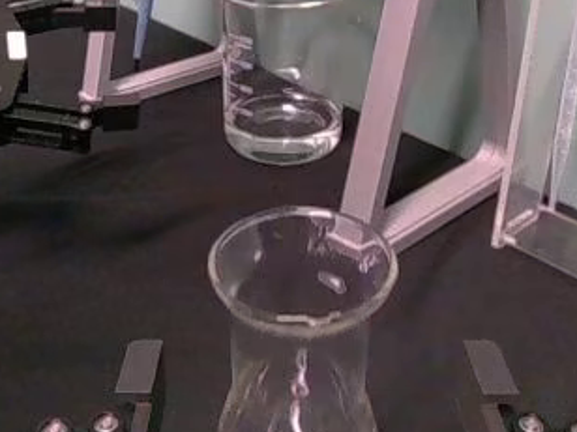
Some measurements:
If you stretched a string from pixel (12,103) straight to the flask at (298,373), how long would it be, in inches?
Approximately 8.8 inches.
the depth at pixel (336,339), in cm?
Approximately 16.6 centimeters.
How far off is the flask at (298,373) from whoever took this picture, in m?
Approximately 0.172 meters.
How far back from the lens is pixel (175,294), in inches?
Approximately 15.6 inches.
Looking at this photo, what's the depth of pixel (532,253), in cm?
Approximately 42.4 centimeters.
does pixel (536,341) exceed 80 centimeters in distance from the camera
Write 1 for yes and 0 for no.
0
